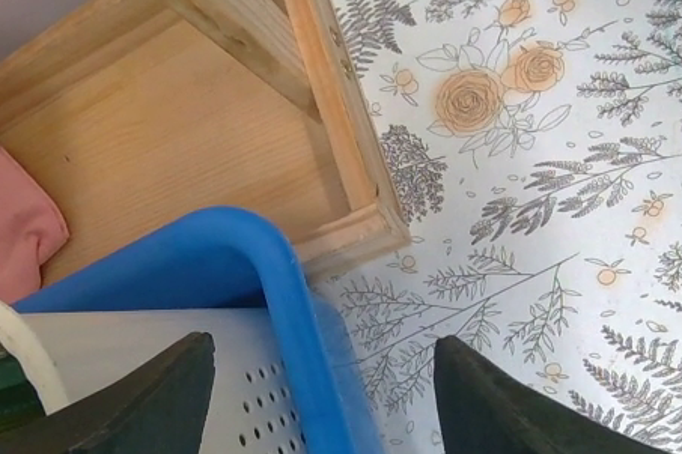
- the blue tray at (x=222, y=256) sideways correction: 4.6 centimeters to the left
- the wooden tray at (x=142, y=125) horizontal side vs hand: left
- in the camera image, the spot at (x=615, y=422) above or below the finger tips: below
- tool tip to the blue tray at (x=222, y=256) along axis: 9.0 centimeters
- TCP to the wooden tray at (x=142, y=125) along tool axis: 28.3 centimeters
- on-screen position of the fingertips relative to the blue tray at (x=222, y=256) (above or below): below
